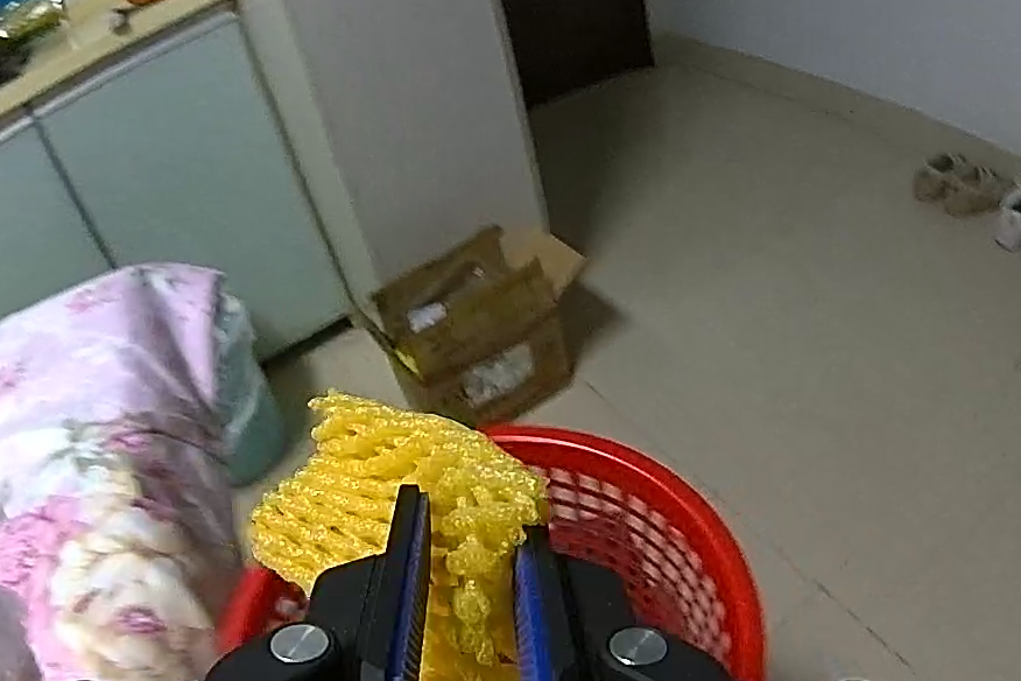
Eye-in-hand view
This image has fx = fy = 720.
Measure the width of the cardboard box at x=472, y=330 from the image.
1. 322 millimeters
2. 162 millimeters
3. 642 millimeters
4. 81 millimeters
1. 322 millimeters
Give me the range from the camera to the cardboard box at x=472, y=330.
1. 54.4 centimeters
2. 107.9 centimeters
2. 107.9 centimeters
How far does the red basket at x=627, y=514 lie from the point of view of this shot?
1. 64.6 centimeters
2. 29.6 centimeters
2. 29.6 centimeters
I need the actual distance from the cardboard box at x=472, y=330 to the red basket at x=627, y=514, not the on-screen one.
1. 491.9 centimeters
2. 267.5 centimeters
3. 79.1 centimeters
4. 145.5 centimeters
3. 79.1 centimeters
